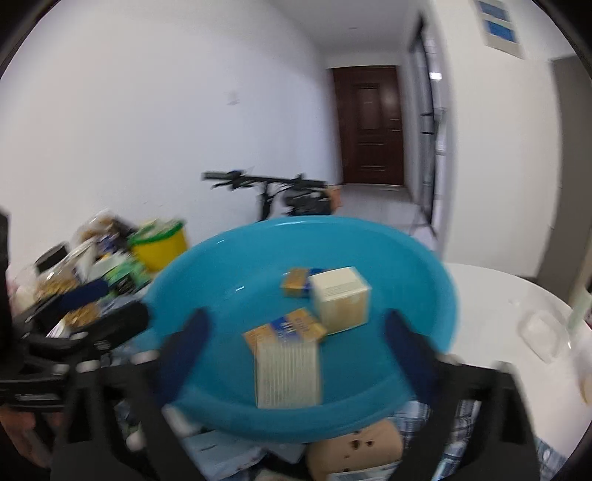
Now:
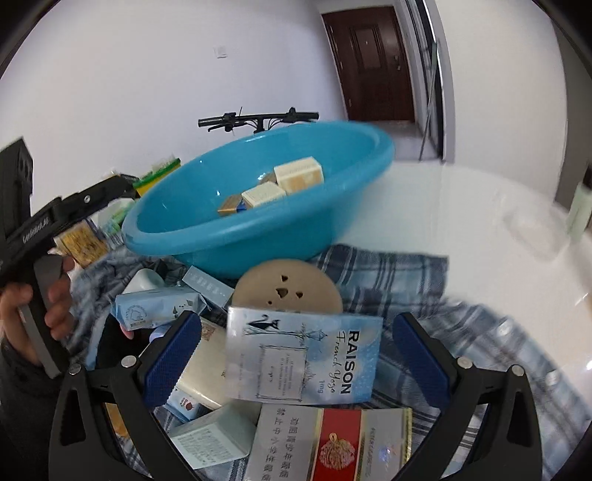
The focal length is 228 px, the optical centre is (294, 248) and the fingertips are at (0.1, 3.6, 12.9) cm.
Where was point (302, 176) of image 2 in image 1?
[350, 298]
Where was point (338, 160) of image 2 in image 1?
[380, 275]
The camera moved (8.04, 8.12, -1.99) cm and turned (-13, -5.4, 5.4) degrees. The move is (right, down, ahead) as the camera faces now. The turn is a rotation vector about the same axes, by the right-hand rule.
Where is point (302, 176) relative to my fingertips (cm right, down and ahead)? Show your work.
Match in image 1: (350, 298)
Lens distortion: small
Corrected for the turn = (350, 298) rotated by (13, 5.4, -5.4) degrees = (374, 240)
Parallax in x = 374 − 302 = 72 px
Pixels from centre = 374 − 294 = 80 px
Depth = (focal length × move right − pixels from centre × move ahead) / parallax = (228 × 8.04 − 80 × (-1.99)) / 72 = (1833.12 − (-159.2)) / 72 = 1992.32 / 72 = 27.7 cm
Right of the camera ≈ 1.0 cm
Down from the camera ≈ -8.9 cm
Offset = (right, down, depth) − fingertips = (1.0, -8.9, 27.7) − (0.1, 3.6, 12.9) = (0.9, -12.5, 14.8) cm
If I closed now, would that point be between the fingertips? no
